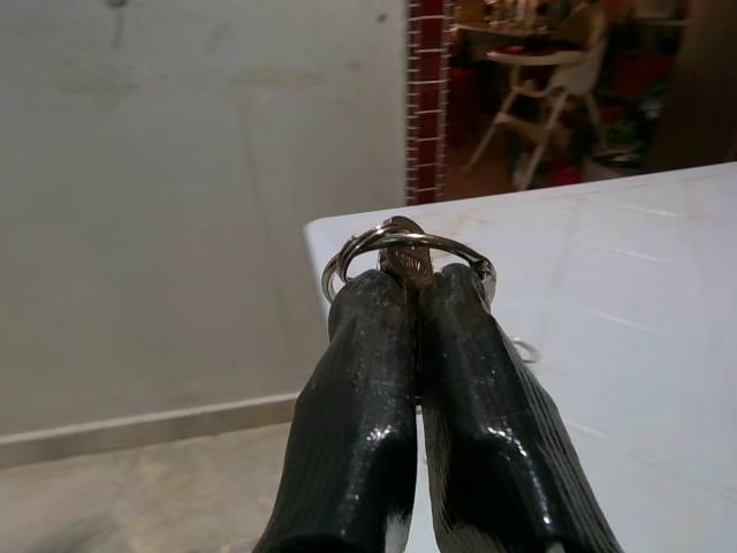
Input: what's the real distance the spot at pixel (x=230, y=176) to the spot at pixel (x=472, y=368)
Output: Somewhere around 868 millimetres.
Input: Depth estimate for the spot at pixel (x=230, y=176), please.
Output: Around 865 millimetres.
Input: Next: depth of the spot at pixel (x=350, y=48) minus depth of the spot at pixel (x=472, y=368).
Output: 748 millimetres farther.
